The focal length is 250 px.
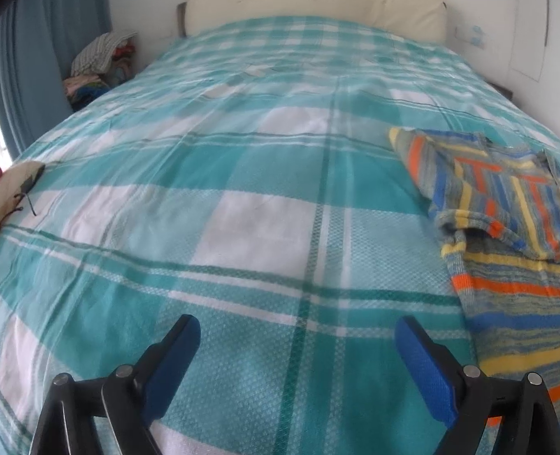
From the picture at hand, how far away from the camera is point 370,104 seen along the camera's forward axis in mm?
313

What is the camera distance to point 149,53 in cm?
144.7

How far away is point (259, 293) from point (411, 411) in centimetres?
9.9

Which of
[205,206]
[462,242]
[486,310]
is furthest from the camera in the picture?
[205,206]

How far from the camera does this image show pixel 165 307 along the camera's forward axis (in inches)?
5.04

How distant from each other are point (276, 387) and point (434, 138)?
0.297 metres

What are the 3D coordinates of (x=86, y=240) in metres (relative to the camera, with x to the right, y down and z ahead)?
(-0.169, 0.008, 0.174)

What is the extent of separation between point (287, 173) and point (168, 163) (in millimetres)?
125

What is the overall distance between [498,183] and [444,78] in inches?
26.67

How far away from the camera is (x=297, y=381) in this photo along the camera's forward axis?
0.326 feet

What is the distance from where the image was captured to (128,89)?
0.808 m

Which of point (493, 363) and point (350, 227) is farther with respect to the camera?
point (350, 227)

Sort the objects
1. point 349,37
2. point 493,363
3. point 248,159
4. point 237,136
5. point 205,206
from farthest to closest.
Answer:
point 349,37 → point 237,136 → point 248,159 → point 205,206 → point 493,363

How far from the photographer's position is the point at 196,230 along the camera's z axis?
169mm

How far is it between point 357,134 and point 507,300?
21.1 cm

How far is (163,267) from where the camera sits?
149 millimetres

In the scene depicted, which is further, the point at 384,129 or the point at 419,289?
the point at 384,129

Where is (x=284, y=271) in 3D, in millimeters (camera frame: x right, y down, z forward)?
(2, 25, 143)

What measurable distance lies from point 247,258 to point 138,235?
91 mm

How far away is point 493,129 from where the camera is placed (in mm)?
272

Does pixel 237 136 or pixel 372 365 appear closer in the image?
pixel 372 365

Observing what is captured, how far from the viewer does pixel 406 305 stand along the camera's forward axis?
0.120 m

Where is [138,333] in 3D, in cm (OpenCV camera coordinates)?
(-8.1, 5.7, 11.7)
